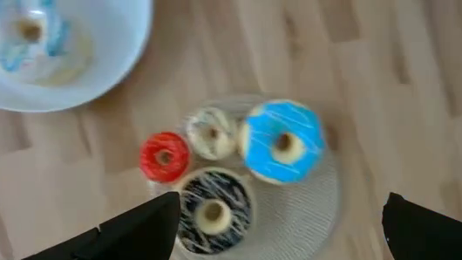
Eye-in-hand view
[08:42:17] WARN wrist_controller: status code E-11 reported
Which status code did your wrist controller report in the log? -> Status code E-11
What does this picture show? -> Several donut-like rings in different colours sit on a wooden surface, with a pale dish holding another one at the upper left.
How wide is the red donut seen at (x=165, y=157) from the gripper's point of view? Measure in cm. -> 4.3
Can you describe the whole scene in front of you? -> You are looking down at a light wooden surface with a cluster of donut-like rings in blue, red, white and black with white, resting on a pale round piece. At the upper left, a white dish holds a blue and white one. Two dark gripper fingers show at the bottom of the view.
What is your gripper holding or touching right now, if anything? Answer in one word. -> Nothing
